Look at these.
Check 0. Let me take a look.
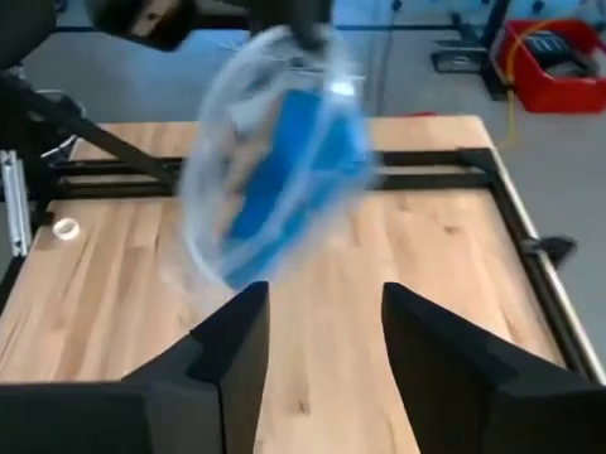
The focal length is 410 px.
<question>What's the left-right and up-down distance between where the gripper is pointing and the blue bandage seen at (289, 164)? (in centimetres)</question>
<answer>Left by 1.1 cm; up by 2.2 cm.</answer>
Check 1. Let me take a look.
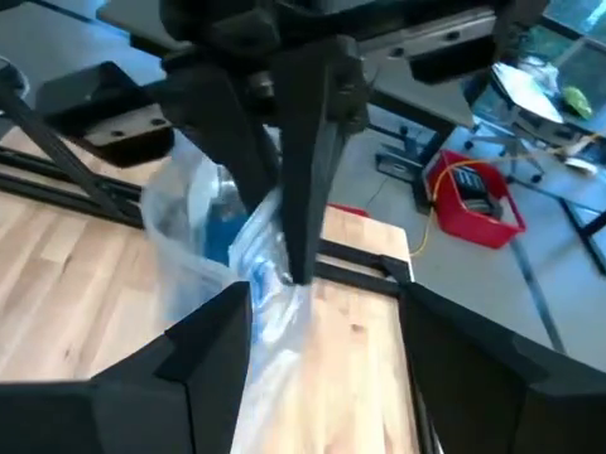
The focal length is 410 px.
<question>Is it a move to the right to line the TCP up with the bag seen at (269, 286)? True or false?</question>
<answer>False.</answer>
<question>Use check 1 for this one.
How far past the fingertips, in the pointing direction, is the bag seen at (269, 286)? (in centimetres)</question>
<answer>2.6 cm.</answer>
